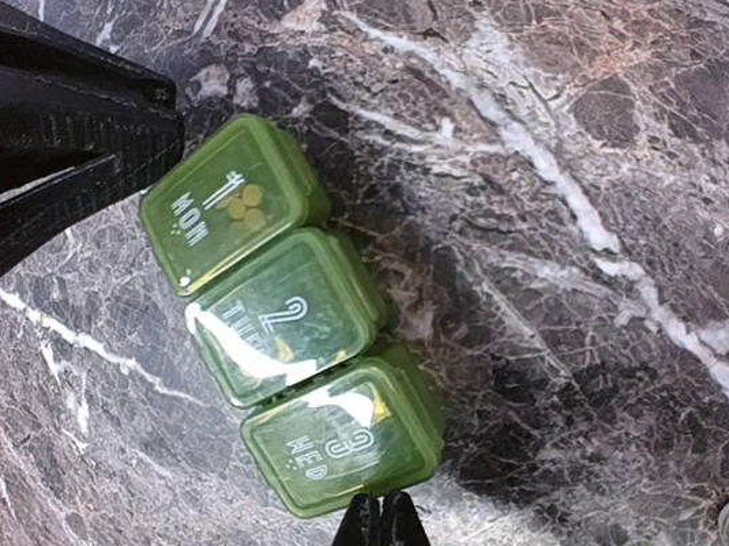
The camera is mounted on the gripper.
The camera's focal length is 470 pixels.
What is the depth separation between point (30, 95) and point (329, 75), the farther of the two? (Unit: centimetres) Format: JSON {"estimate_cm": 4.6}
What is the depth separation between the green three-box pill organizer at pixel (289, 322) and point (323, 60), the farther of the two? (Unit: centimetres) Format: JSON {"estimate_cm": 2.2}
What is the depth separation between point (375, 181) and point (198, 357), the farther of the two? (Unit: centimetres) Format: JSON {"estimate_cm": 2.1}
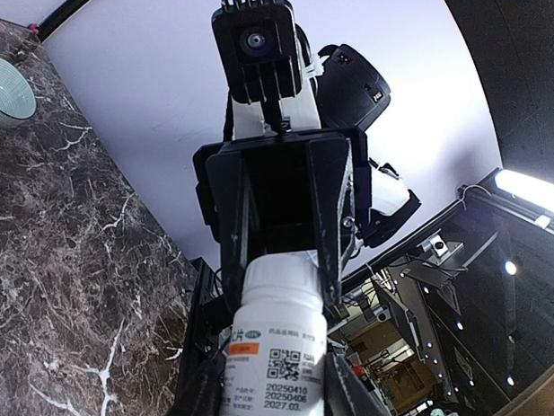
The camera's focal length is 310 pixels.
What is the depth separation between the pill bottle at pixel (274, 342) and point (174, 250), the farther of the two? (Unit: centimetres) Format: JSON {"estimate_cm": 56.7}
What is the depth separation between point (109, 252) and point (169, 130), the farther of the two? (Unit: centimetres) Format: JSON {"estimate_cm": 25.3}
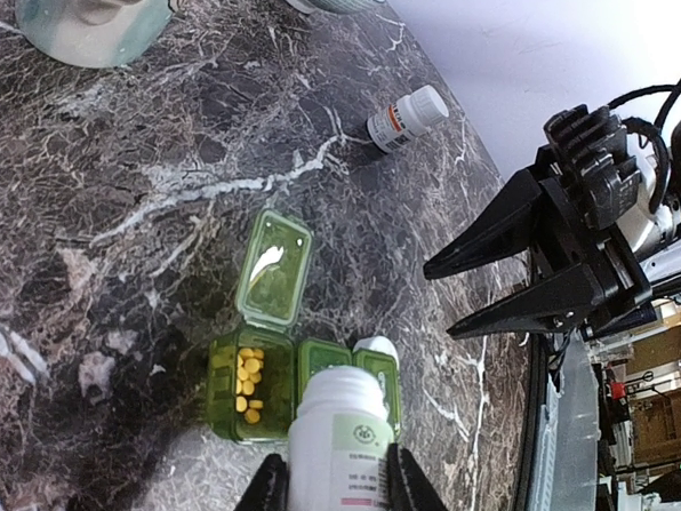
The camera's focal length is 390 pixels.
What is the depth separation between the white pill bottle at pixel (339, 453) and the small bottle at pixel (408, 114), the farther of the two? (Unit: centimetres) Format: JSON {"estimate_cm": 19.2}
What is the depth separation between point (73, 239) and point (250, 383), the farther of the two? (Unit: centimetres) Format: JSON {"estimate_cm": 3.0}
